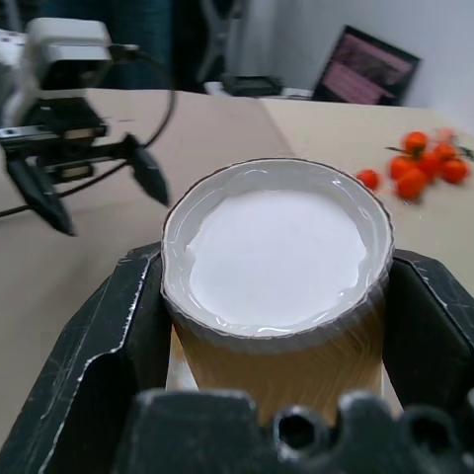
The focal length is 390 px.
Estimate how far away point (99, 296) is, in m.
0.07
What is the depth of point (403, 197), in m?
0.53
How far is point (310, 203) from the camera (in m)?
0.10
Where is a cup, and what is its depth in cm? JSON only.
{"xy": [277, 246], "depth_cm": 9.1}
